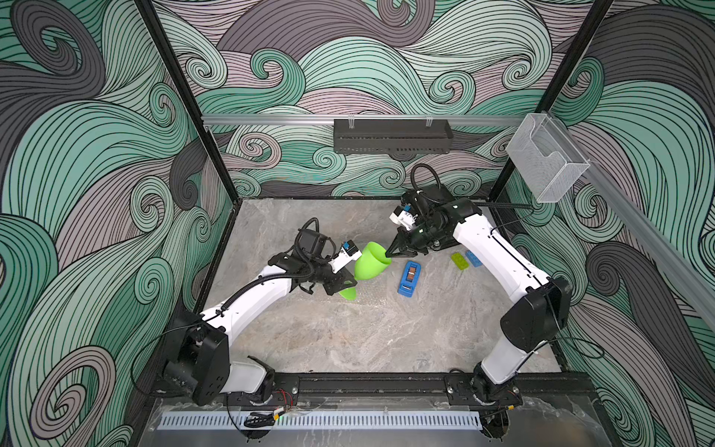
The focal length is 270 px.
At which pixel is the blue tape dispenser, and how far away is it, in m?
(410, 276), 0.939 m
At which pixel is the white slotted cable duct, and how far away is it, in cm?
(431, 419), 71.0 cm
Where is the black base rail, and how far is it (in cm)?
(276, 386), 75.1 cm
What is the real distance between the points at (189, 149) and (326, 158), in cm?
49.9
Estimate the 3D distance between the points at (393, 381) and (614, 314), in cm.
60.9
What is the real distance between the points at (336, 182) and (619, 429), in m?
1.155
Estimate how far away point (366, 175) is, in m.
1.200
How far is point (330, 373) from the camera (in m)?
0.784
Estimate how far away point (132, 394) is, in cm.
69.2
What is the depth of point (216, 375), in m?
0.424
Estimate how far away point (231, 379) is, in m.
0.518
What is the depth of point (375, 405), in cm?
73.0
